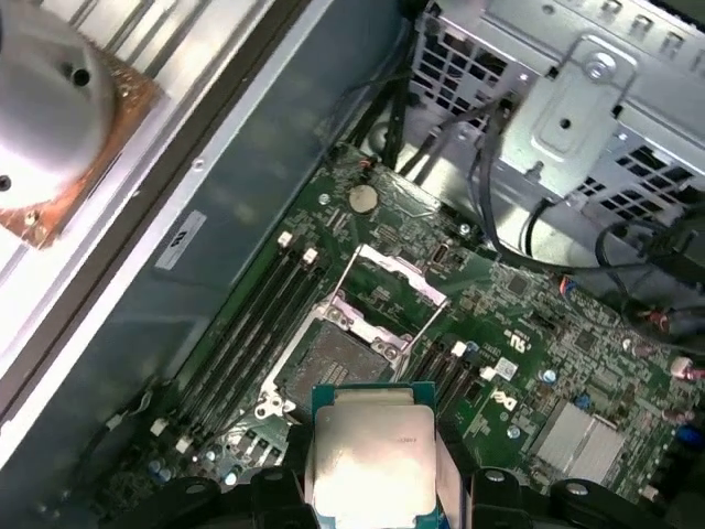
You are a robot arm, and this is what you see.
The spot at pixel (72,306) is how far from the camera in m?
0.154 meters from the camera.
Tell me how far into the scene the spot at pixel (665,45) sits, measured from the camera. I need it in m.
Approximately 0.233 meters.
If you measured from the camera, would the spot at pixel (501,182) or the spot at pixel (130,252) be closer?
I'd say the spot at pixel (130,252).
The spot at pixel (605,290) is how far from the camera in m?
Depth: 0.312 meters.
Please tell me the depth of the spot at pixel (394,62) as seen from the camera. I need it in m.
The spot at pixel (394,62) sits about 0.320 meters away.
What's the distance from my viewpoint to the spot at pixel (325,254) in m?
Maybe 0.307 meters.
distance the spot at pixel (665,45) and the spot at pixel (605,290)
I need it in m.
Straight line: 0.157 meters.
